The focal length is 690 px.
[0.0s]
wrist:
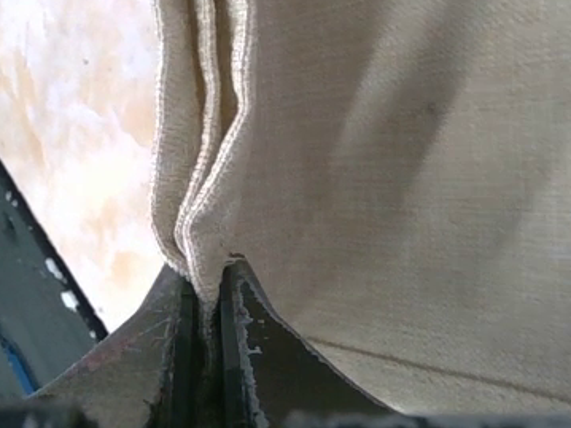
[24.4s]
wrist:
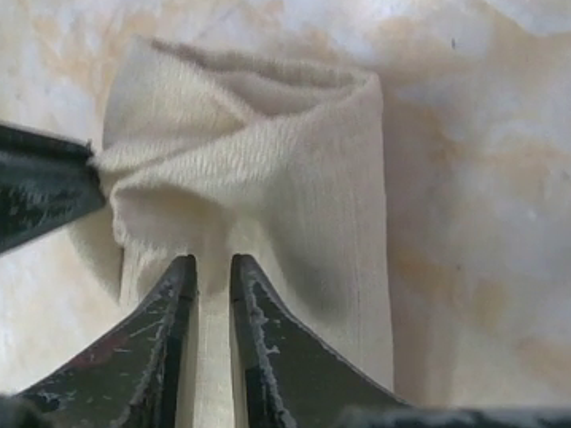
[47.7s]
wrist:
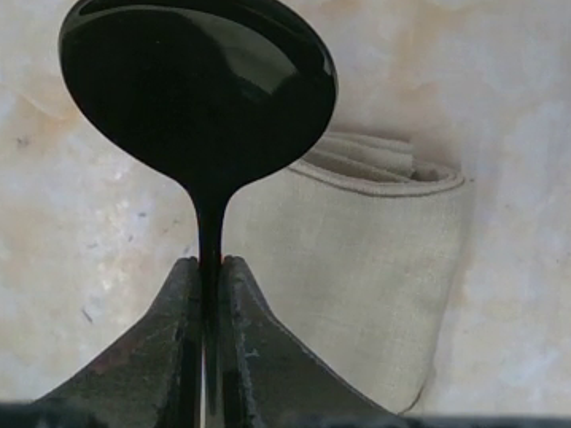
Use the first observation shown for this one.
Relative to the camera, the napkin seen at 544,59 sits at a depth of 5 inches.
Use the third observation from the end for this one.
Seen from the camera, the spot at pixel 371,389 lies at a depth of 6 inches.
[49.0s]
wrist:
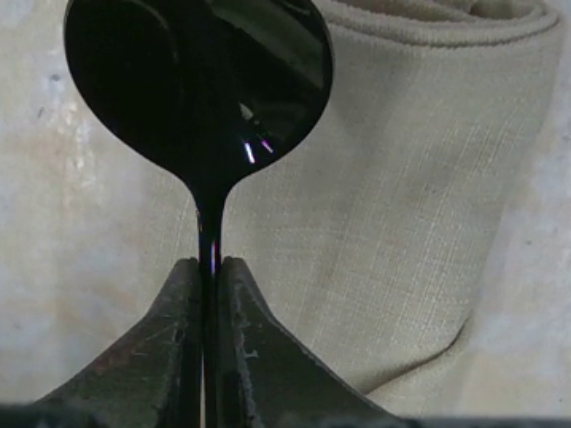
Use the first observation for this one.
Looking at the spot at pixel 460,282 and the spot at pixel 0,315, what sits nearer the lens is the spot at pixel 460,282.
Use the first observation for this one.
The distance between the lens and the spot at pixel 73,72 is 10 inches.
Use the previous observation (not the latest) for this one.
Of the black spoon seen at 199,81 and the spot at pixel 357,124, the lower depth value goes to the black spoon seen at 199,81.
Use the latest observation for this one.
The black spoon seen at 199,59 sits 5 inches from the camera.
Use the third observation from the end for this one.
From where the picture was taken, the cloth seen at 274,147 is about 5 inches away.
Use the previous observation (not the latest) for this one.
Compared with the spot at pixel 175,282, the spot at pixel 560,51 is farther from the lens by 5 inches.
